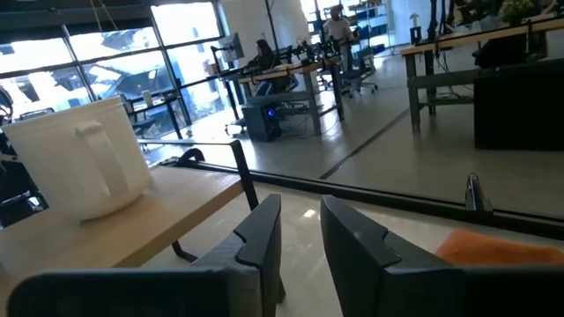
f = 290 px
real distance the surface at (285, 261) to the surface at (204, 118):
4.49 m
camera range to the surface at (192, 31):
4.40 m
the surface at (226, 113) range from camera:
4.56 m
